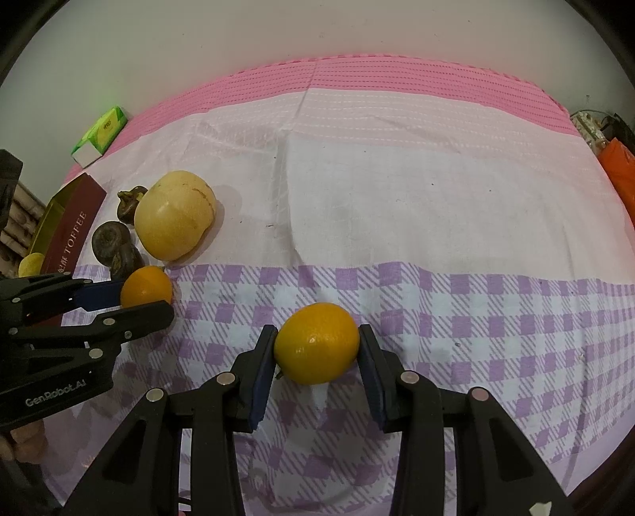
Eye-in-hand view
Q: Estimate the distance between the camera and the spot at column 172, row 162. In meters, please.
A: 0.220
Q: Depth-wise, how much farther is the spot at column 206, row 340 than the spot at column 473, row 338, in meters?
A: 0.021
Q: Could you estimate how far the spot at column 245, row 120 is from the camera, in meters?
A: 0.227
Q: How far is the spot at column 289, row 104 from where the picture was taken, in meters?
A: 0.229
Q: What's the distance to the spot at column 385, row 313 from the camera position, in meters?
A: 0.125
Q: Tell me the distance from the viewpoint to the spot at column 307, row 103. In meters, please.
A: 0.222
